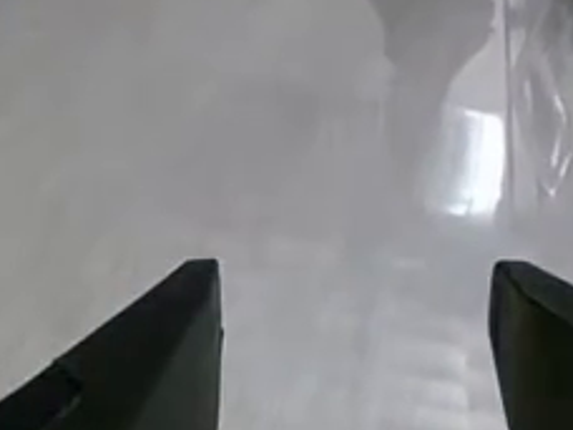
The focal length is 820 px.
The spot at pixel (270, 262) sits 30.9 centimeters from the camera.
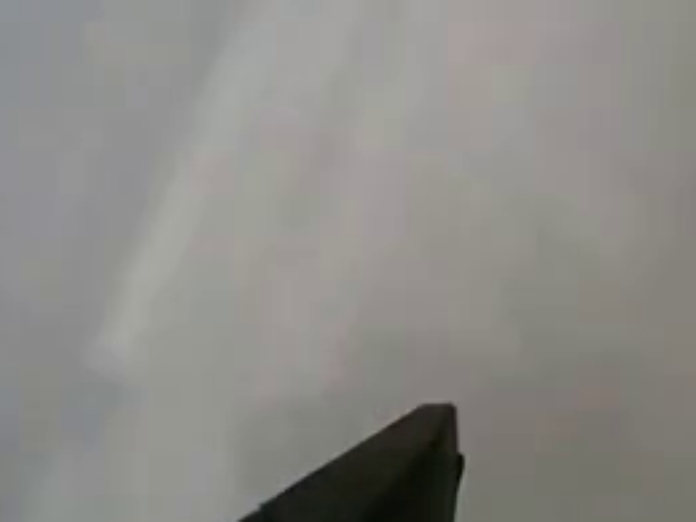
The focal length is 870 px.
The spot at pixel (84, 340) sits 24.7 centimeters from the camera.
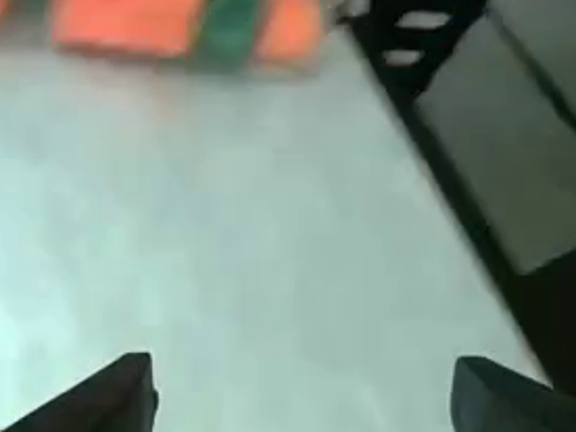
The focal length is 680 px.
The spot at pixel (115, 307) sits 25.5 centimeters from the camera.
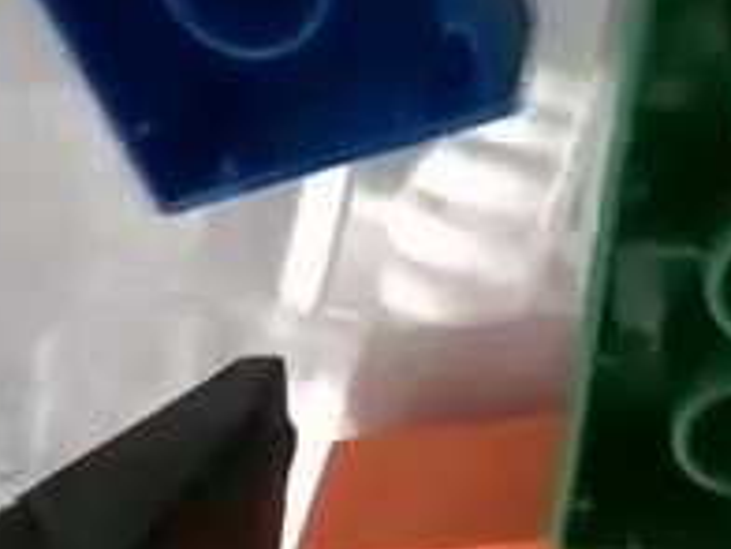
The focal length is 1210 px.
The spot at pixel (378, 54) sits 9.6 centimeters from the camera.
